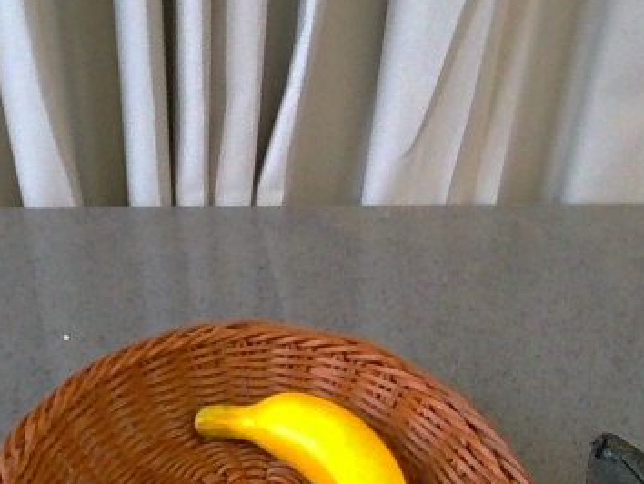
Operator: Work out how far the spot at pixel column 572, row 342 is from the camera's viewpoint.
Robot: I'd say 0.504 m.
Operator: How far is the spot at pixel column 619, row 139 from me, looking through this camera?
Robot: It's 0.656 m away.
Operator: Do you think the spot at pixel column 297, row 302 or the spot at pixel column 490, row 99 is closer to the camera?
Robot: The spot at pixel column 297, row 302 is nearer.
Operator: what is distance of the spot at pixel column 68, row 446 to the camera
Robot: Roughly 0.326 m from the viewpoint.
Operator: Estimate how far from the lens the spot at pixel column 639, row 93 is.
Robot: Maybe 0.632 m.
